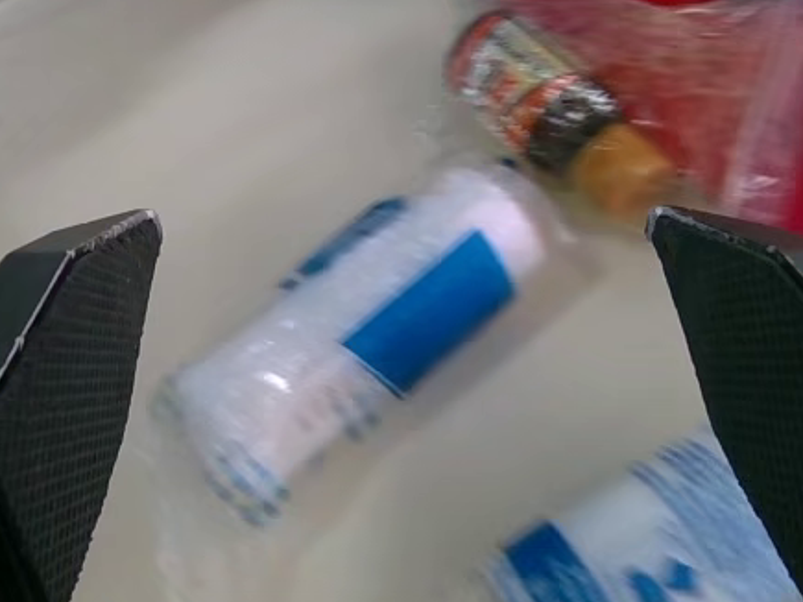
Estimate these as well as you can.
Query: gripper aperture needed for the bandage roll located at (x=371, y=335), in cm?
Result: 4.2 cm
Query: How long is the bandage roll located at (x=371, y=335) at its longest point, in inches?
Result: 4.1 in
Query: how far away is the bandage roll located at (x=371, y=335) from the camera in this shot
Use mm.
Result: 171 mm
